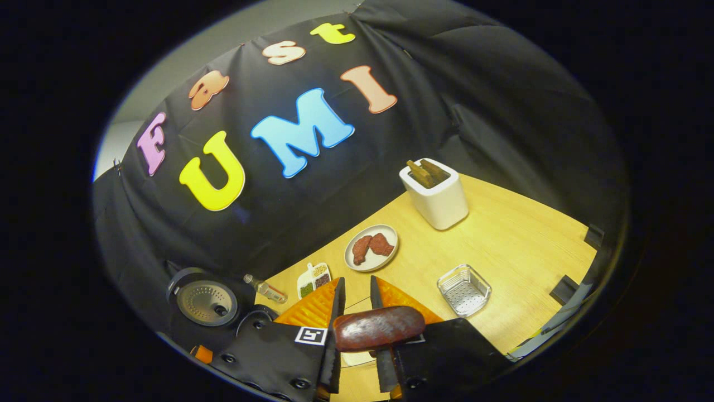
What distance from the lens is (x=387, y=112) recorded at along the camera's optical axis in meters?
0.73

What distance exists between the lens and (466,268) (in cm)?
32.2

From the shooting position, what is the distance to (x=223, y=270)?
702 mm

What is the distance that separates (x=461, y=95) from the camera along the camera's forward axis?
0.61 meters

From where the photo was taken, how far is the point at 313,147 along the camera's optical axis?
68.6 cm

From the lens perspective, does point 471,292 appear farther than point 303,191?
No

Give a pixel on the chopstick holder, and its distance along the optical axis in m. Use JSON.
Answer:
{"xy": [438, 195], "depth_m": 0.421}

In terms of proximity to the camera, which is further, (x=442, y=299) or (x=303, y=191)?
(x=303, y=191)

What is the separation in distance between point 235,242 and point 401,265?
75.0 centimetres

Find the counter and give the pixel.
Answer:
(519, 240)

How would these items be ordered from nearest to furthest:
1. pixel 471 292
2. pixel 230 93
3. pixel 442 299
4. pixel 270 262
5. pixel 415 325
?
pixel 415 325 → pixel 471 292 → pixel 442 299 → pixel 230 93 → pixel 270 262

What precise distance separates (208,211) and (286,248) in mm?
440

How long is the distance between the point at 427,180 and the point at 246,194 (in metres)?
0.69

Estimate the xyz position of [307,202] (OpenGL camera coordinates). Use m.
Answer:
(-0.219, 0.012, -0.752)

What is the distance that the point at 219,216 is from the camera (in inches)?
25.22

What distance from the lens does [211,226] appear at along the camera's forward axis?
25.04 inches

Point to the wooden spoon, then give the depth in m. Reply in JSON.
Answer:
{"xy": [379, 328], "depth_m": 0.054}

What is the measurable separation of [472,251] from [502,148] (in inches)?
25.79

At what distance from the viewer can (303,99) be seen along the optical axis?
60.6 cm

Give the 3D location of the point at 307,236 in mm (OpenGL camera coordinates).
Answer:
(-238, -167, -798)
